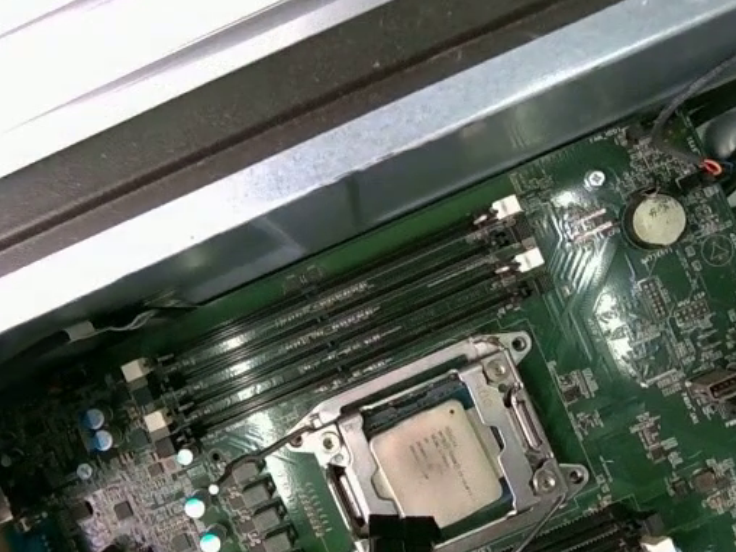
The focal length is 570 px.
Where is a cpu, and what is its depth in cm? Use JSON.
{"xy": [435, 455], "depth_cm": 21.4}
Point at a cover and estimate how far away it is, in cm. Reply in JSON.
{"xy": [522, 436], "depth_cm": 21.6}
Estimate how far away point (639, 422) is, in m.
0.221
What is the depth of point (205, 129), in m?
0.074
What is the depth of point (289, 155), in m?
0.075
